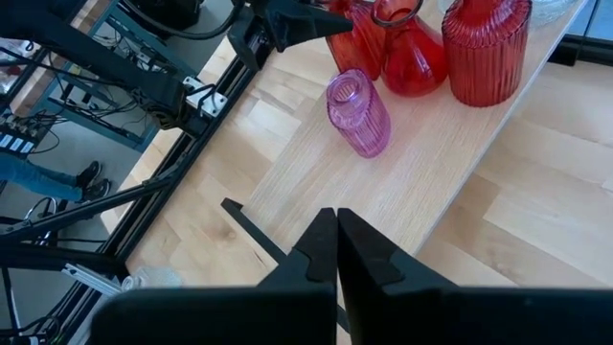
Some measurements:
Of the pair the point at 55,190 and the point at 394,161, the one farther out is the point at 55,190.
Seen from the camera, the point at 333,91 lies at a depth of 28.5 cm.
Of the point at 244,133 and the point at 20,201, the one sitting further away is the point at 20,201.
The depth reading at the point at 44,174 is 205.6 cm.
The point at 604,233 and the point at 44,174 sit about 268.8 cm from each other.
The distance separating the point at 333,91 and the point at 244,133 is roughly 39.8 cm.
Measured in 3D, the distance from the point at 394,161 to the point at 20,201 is 351.5 cm.
